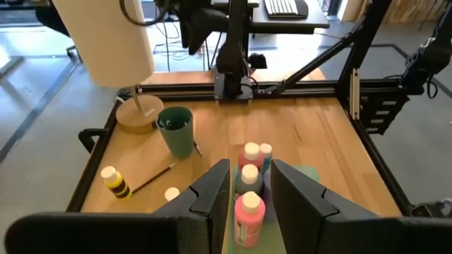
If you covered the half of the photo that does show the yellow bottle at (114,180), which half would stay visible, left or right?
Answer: right
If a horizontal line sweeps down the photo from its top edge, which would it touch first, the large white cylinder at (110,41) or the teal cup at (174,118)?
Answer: the large white cylinder
